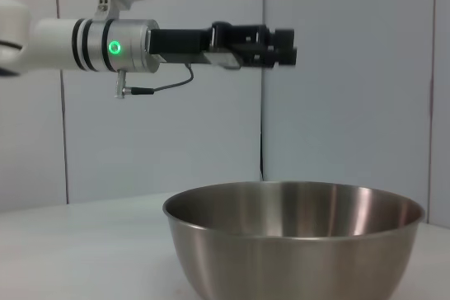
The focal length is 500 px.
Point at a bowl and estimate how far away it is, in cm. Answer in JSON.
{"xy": [293, 254], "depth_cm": 35.3}
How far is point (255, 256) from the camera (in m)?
0.363
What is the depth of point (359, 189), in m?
0.498
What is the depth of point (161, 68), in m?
0.927
